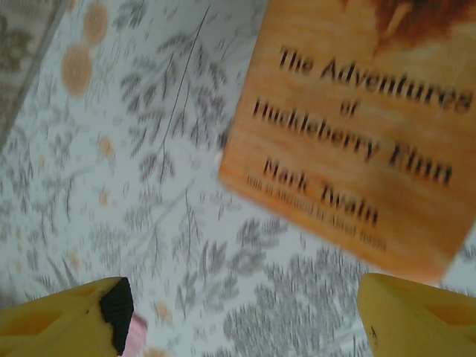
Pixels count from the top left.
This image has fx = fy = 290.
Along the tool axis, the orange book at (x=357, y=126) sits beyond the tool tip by 4 cm.
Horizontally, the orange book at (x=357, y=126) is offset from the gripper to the right.
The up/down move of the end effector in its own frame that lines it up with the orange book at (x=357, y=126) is 4 cm up.
